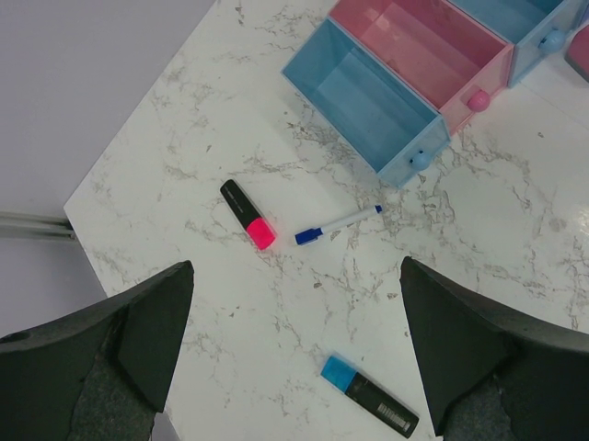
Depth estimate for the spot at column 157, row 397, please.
11.2 cm.

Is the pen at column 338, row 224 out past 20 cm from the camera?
Yes.

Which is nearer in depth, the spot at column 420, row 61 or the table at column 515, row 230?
The table at column 515, row 230.

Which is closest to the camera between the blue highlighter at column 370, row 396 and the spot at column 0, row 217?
The blue highlighter at column 370, row 396.

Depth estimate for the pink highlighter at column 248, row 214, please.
45.1 cm.

